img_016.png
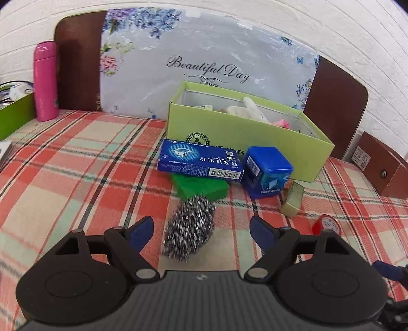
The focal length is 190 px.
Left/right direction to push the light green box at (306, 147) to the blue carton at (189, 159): left.
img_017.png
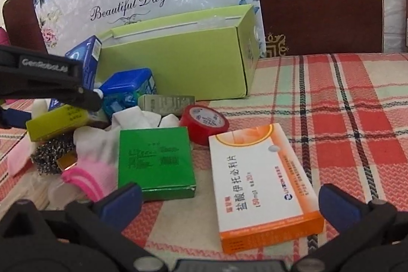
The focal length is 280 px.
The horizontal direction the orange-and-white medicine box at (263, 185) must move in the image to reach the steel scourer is left.
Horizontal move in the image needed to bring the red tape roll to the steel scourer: left.
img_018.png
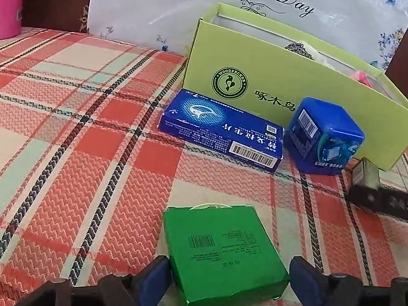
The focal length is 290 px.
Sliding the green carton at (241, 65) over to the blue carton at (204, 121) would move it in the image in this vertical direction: down.
